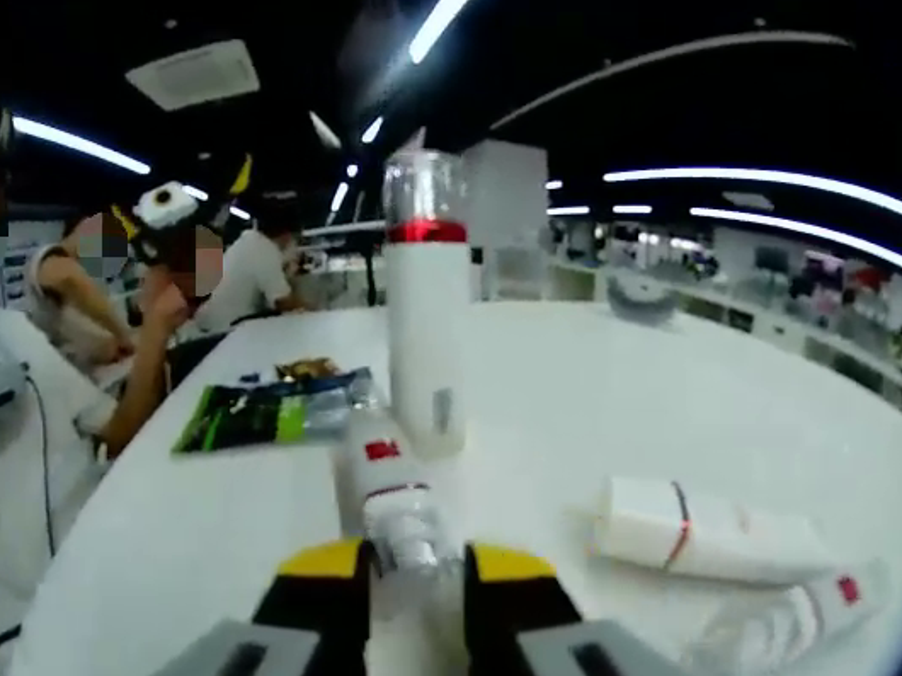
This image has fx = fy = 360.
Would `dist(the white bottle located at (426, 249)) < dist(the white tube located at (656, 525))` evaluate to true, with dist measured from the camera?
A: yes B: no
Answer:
B
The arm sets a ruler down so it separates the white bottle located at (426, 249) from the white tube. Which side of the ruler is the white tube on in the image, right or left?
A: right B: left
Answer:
A
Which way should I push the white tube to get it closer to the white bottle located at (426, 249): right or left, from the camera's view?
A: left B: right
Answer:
A
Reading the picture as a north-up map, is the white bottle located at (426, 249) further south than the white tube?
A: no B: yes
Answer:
A
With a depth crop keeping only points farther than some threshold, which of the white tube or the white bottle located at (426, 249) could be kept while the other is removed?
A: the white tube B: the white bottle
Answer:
B
